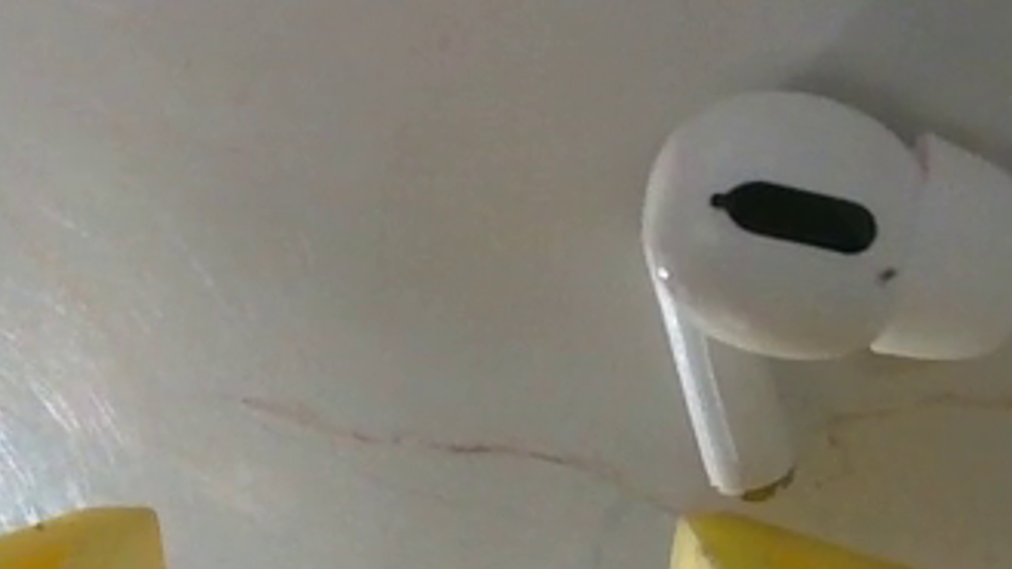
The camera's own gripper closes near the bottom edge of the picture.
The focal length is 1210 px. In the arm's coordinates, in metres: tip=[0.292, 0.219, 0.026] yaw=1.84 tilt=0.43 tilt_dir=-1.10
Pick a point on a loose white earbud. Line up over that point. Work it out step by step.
Loose white earbud: pixel (822, 259)
Where the gripper would land: (476, 454)
Offset right in the image ≈ 0.023 m
Offset up in the image ≈ 0.032 m
Image right, in the arm's axes = (cos(yaw), sin(yaw)) = (cos(1.84), sin(1.84)) = (-0.266, 0.964)
Image up, in the arm's axes = (-sin(yaw), cos(yaw)) = (-0.964, -0.266)
Move = offset right × image right + offset up × image up = 0.023 × (-0.266, 0.964) + 0.032 × (-0.964, -0.266) = (-0.037, 0.014) m
New position = tip + move = (0.292, 0.219) + (-0.037, 0.014) = (0.255, 0.233) m
Length of the move = √((-0.037)² + 0.014²) = 0.040 m
Already lined up (within 0.02 m)? 0.040 ≥ 0.02, so no
